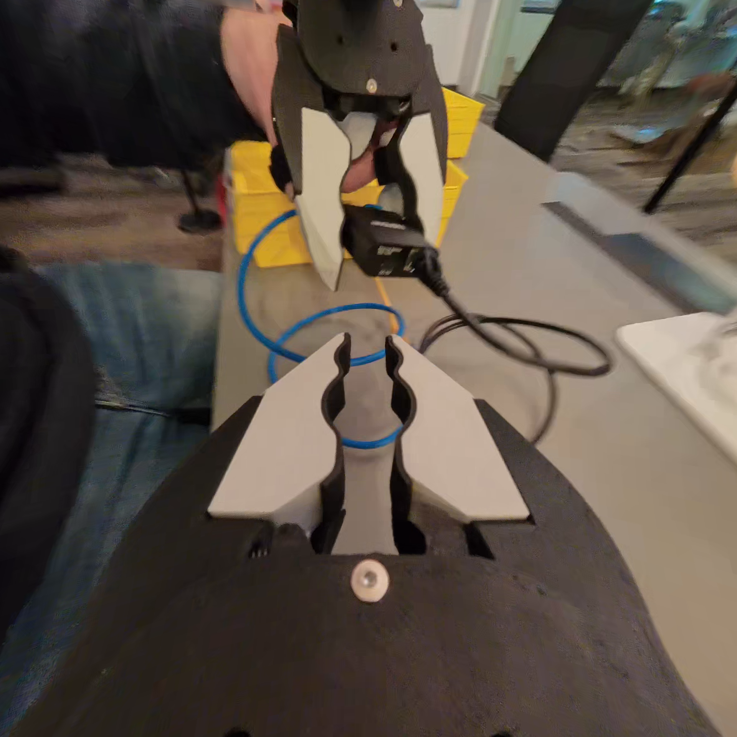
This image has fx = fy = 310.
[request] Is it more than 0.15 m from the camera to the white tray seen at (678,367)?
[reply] yes
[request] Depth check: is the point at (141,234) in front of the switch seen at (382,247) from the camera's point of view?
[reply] no
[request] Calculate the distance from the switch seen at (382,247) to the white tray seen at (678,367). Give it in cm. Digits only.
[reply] 38.4
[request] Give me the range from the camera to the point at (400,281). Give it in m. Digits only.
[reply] 0.420
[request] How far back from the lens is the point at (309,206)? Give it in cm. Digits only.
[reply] 17.2
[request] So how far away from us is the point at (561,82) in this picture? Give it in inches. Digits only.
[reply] 38.8
